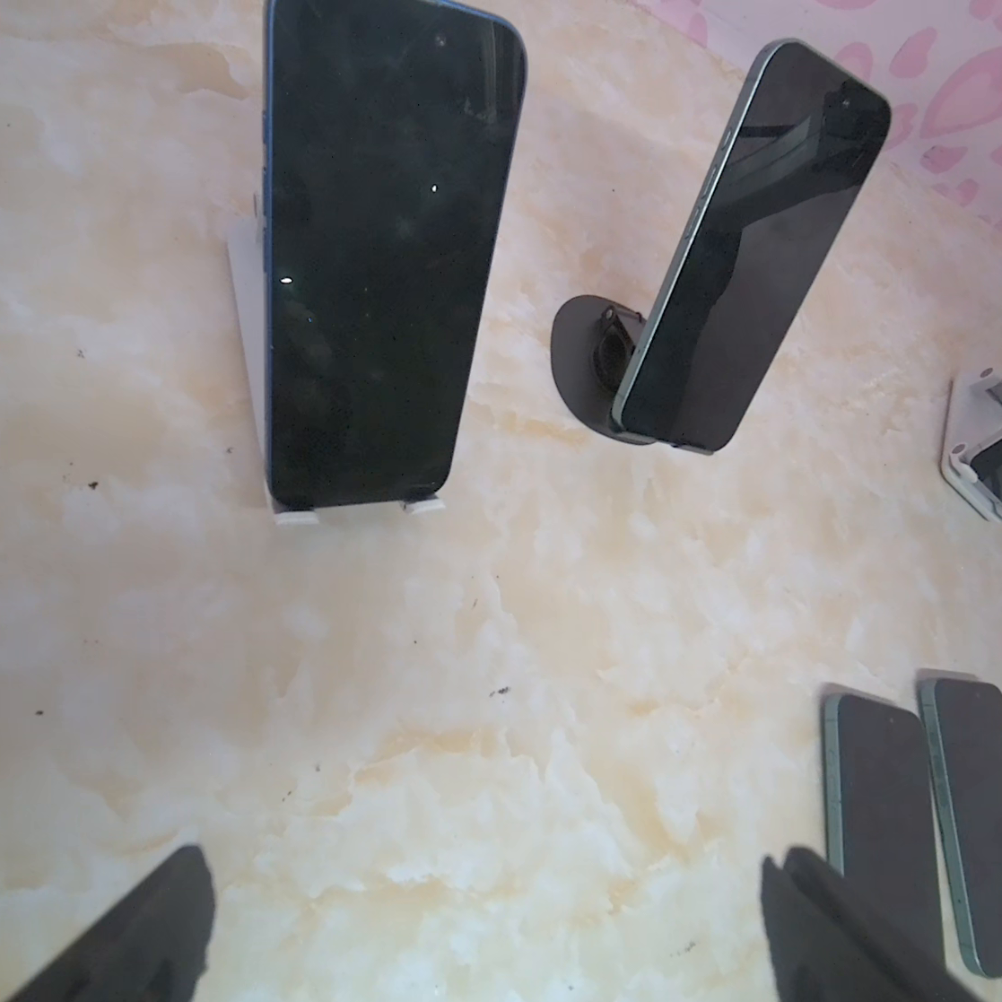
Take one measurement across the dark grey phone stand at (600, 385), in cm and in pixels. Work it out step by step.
Physical size ≈ 7.8 cm
Edges: (595, 296), (603, 435)
Apparent size = √((603 - 595)² + (435 - 296)²) = 139 px
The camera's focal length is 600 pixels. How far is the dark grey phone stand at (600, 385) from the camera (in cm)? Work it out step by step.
Distance from the camera = focal length × physical size / apparent size = 600 × 7.8 / 139 = 33.7 cm
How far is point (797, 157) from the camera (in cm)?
23.9
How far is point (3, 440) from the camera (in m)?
0.206
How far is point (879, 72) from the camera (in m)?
0.512
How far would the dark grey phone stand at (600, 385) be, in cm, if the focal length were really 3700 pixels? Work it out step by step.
Distance from the camera = focal length × physical size / apparent size = 3700 × 7.8 / 139 = 207.6 cm
